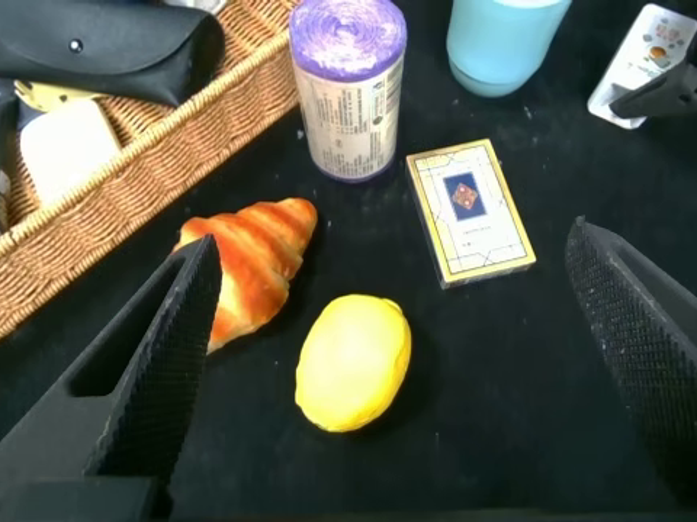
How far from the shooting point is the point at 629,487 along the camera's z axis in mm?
265

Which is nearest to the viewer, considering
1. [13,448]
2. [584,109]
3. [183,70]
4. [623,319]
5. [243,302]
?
[13,448]

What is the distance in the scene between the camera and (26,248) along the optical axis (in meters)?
0.281

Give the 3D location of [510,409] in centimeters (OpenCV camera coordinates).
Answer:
(9.9, 9.1, 28.4)

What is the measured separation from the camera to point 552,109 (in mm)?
362

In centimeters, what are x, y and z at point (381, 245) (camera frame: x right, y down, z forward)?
(2.3, -1.1, 32.8)

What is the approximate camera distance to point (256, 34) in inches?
15.49

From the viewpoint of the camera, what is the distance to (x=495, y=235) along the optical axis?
0.309 metres

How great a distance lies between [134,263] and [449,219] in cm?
22.2

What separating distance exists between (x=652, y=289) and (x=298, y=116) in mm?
321

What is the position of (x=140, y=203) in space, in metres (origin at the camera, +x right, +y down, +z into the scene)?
(-0.144, -0.040, 0.325)

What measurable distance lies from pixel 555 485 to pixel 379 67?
0.836 ft

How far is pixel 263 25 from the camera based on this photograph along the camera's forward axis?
0.397 meters

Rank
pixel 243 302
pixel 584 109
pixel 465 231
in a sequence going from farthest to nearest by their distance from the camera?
pixel 584 109 → pixel 465 231 → pixel 243 302

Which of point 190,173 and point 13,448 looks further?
point 190,173

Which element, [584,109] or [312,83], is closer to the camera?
[312,83]

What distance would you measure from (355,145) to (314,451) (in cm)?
19.1

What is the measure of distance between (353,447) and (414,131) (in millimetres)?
232

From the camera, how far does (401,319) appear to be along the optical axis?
265 millimetres

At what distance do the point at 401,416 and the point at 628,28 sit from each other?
0.370 m

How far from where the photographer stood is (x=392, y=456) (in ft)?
0.913

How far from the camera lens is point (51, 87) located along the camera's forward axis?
0.357 meters
